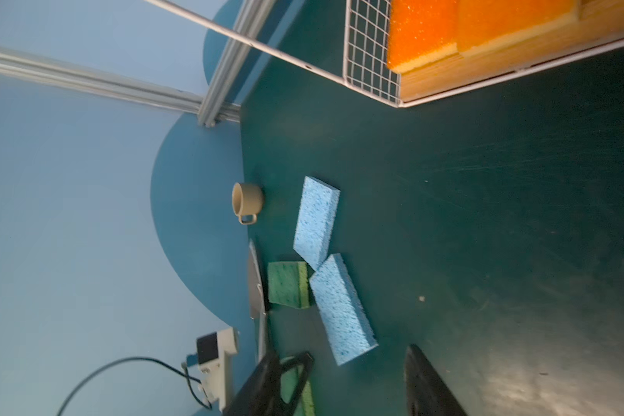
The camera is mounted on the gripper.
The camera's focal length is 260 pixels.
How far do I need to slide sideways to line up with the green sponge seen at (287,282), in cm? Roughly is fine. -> To be in line with the green sponge seen at (287,282), the fingertips should slide 9cm to the left.
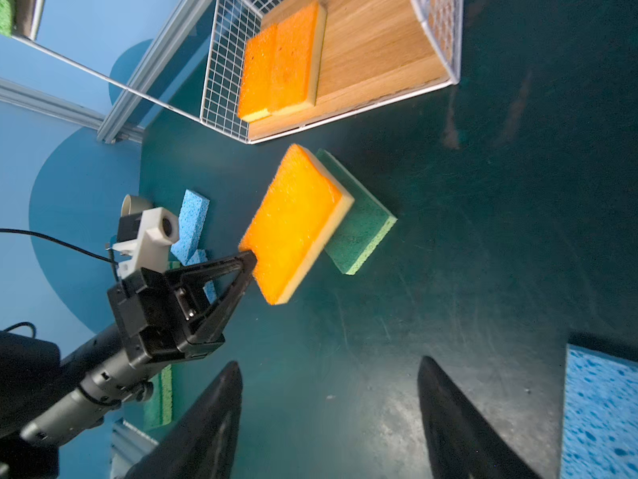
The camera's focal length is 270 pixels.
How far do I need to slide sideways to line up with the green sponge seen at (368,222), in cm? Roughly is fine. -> To be in line with the green sponge seen at (368,222), the fingertips should slide 4cm to the right.
